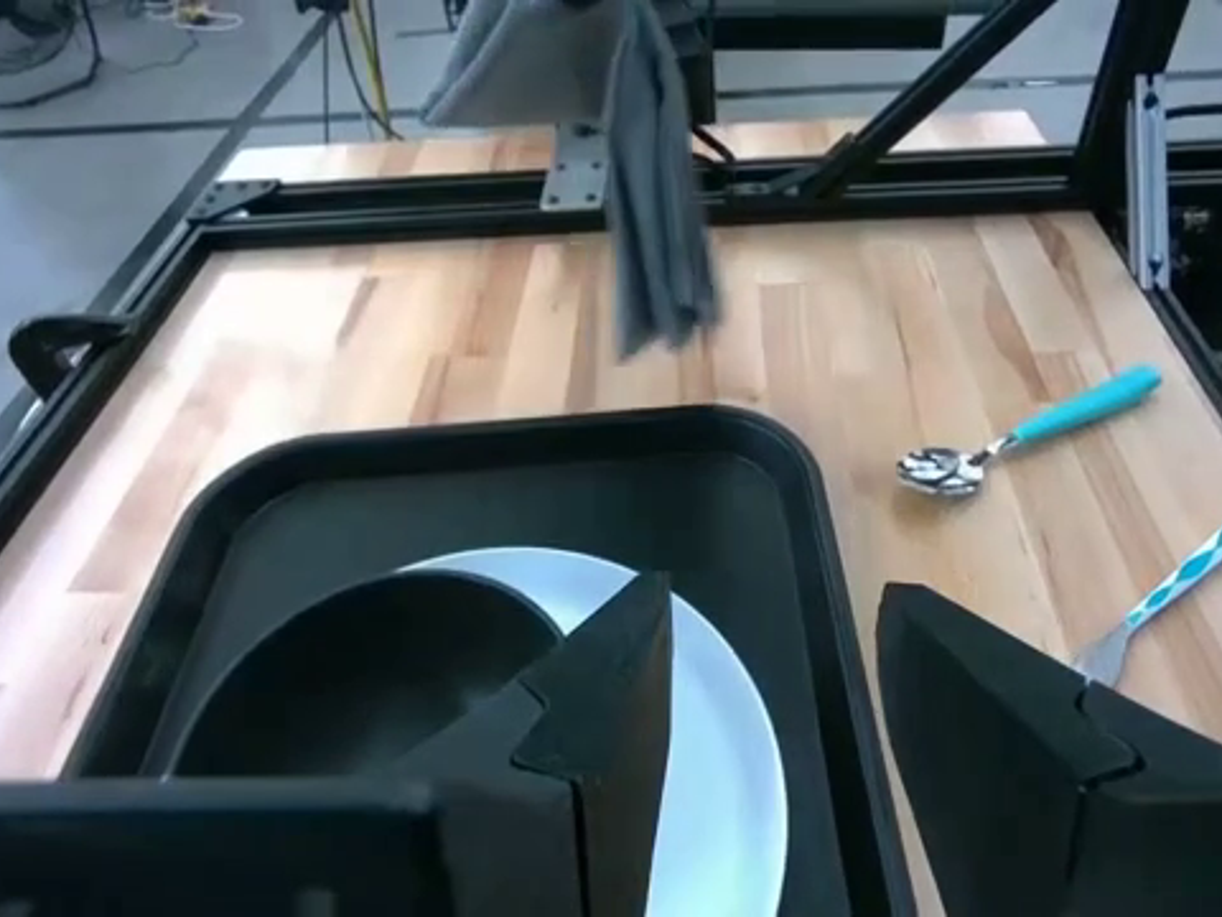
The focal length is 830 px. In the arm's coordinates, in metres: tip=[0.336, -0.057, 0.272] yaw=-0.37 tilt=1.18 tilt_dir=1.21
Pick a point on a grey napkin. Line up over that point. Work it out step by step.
Grey napkin: pixel (553, 62)
Going straight down, the gripper lands: below the picture
Offset right in the picture ≈ -0.072 m
Offset up in the picture ≈ 0.297 m
Picture right, in the arm's axes = (cos(yaw), sin(yaw)) = (cos(-0.37), sin(-0.37)) = (0.932, -0.362)
Picture up, in the arm's axes = (-sin(yaw), cos(yaw)) = (0.362, 0.932)
Move = offset right × picture right + offset up × picture up = -0.072 × (0.932, -0.362) + 0.297 × (0.362, 0.932) = (0.040, 0.303) m
Target = tip + move = (0.336, -0.057) + (0.040, 0.303) = (0.376, 0.246) m
Length of the move = √(0.040² + 0.303²) = 0.306 m
Lined up before the move (within 0.02 m)? 0.306 ≥ 0.02, so no
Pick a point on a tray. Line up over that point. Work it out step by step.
Tray: pixel (678, 487)
Going straight down, the gripper lands: below the picture
Offset right in the picture ≈ -0.029 m
Offset up in the picture ≈ 0.274 m
Picture right, in the arm's axes = (cos(yaw), sin(yaw)) = (cos(-0.37), sin(-0.37)) = (0.932, -0.362)
Picture up, in the arm's axes = (-sin(yaw), cos(yaw)) = (0.362, 0.932)
Move = offset right × picture right + offset up × picture up = -0.029 × (0.932, -0.362) + 0.274 × (0.362, 0.932) = (0.072, 0.266) m
Target = tip + move = (0.336, -0.057) + (0.072, 0.266) = (0.408, 0.209) m
Length of the move = √(0.072² + 0.266²) = 0.276 m
Lined up before the move (within 0.02 m)? 0.276 ≥ 0.02, so no
